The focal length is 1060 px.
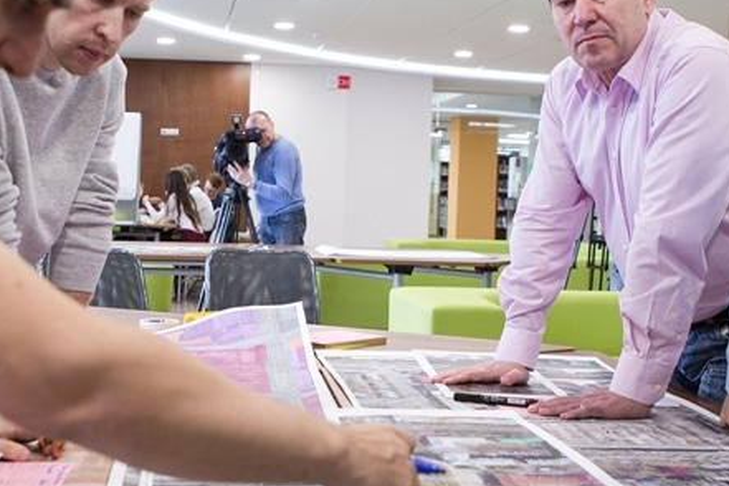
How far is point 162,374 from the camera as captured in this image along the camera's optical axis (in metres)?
0.67

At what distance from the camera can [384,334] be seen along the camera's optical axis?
2403mm

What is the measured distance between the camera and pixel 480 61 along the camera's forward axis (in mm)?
12803

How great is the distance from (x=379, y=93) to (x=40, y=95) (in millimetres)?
12598

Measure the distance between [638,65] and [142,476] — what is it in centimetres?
146

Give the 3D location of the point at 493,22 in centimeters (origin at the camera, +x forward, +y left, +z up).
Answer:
(1010, -121, 207)

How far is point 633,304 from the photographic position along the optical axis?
183 centimetres

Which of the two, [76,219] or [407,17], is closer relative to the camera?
[76,219]

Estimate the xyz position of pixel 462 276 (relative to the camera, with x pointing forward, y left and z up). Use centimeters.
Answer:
(668, -61, -22)

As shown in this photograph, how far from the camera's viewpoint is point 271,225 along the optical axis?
361 inches

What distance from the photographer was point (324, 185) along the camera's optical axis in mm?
14265

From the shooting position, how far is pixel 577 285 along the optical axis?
8.14 metres

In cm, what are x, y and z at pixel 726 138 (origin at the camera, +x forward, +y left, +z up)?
(194, -66, 19)

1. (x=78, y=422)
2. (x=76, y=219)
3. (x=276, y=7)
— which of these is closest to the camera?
(x=78, y=422)

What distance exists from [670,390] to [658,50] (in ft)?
2.23

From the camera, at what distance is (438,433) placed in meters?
1.42

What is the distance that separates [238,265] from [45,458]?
3.01 metres

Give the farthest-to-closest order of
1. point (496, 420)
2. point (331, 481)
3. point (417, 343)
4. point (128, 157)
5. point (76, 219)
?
point (128, 157) → point (417, 343) → point (76, 219) → point (496, 420) → point (331, 481)

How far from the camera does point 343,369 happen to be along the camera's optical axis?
1.91 metres

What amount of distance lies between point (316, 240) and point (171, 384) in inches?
552

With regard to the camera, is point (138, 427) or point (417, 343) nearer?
point (138, 427)

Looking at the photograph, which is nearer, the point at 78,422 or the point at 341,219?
the point at 78,422

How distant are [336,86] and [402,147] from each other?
1244 millimetres
